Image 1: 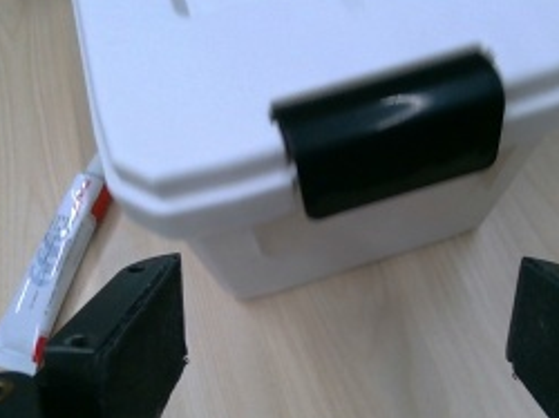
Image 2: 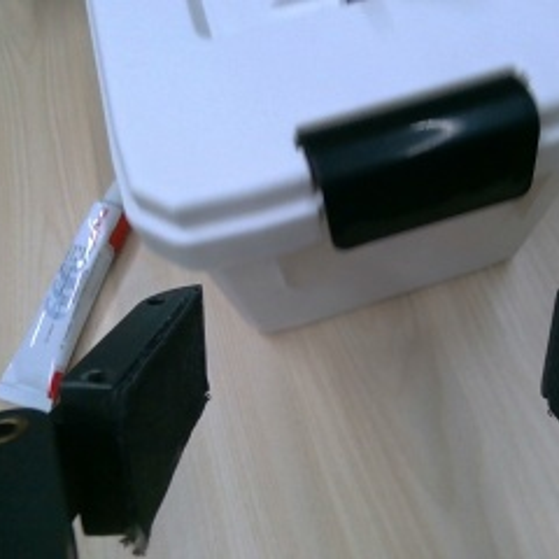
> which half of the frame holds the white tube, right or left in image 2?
Left
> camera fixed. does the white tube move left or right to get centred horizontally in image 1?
Right
